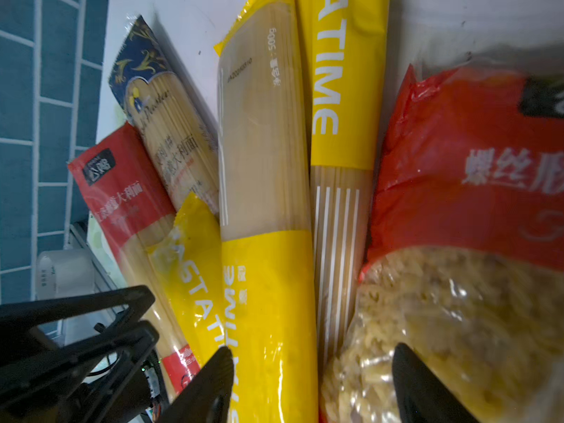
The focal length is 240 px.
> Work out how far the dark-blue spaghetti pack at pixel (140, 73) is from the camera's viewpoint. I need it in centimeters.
25.3 cm
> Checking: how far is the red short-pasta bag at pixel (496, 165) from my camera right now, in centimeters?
7.9 cm
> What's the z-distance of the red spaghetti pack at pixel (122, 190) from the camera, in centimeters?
25.4 cm
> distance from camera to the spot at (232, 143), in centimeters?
15.7 cm
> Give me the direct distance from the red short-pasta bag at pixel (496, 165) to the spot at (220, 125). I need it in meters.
0.156 m
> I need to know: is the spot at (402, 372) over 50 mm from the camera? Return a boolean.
true
